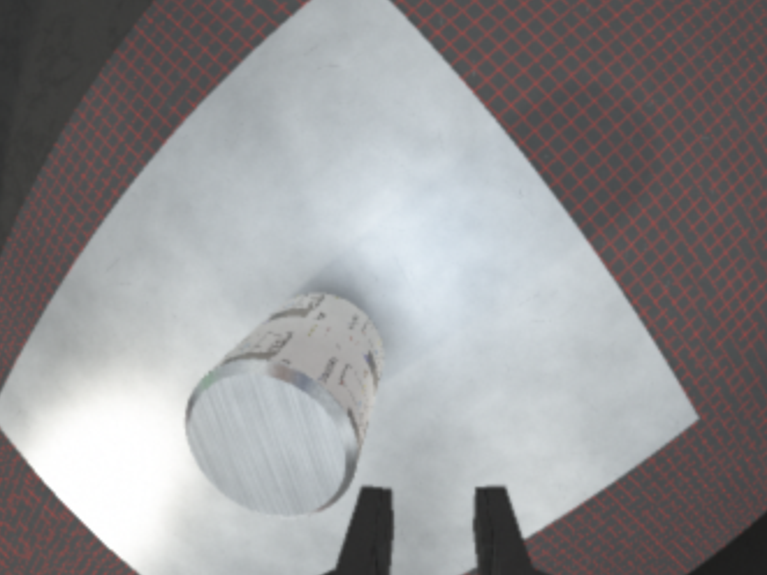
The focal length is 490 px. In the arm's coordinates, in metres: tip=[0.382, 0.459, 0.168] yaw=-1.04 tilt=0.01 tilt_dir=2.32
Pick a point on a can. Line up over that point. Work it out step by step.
Can: pixel (288, 409)
Going straight down, the gripper lands at: (435, 319)
Gap right in the image ≈ -0.054 m
Gap up in the image ≈ -0.001 m
Image right, in the arm's axes = (cos(yaw), sin(yaw)) = (cos(-1.04), sin(-1.04)) = (0.506, -0.862)
Image up, in the arm's axes = (-sin(yaw), cos(yaw)) = (0.862, 0.506)
Move = gap right × image right + gap up × image up = -0.054 × (0.506, -0.862) + (-0.001) × (0.862, 0.506) = (-0.028, 0.046) m
New position = tip + move = (0.382, 0.459) + (-0.028, 0.046) = (0.354, 0.505) m
Length of the move = √((-0.028)² + 0.046²) = 0.054 m
Already lined up (within 0.02 m)? 0.054 ≥ 0.02, so no
